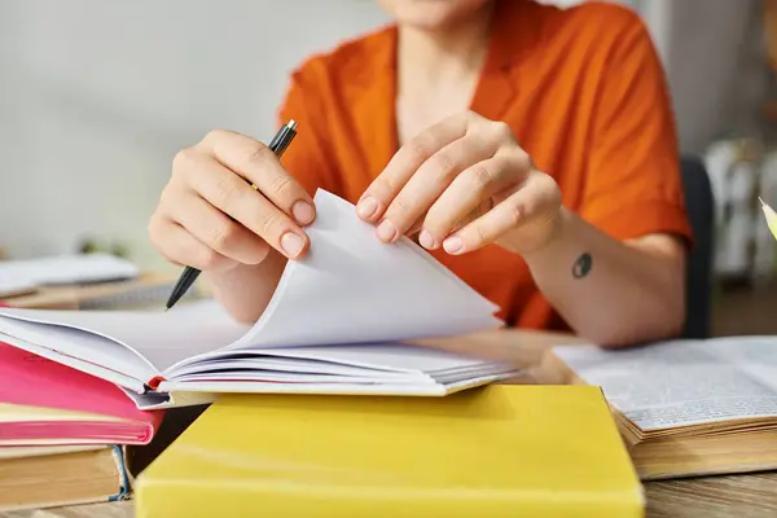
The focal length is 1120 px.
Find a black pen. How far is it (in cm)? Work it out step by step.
Pixel: (194, 272)
Opposite edges: (167, 308), (295, 121)
Apparent size = sqrt((295 - 167)**2 + (308 - 121)**2) = 227 px
Physical size ~ 13.5 cm
Depth = focal length * physical size / apparent size = 1120 * 13.5 / 227 = 66.6 cm
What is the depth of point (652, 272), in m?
0.851
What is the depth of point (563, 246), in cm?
75.9
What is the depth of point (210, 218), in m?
0.648
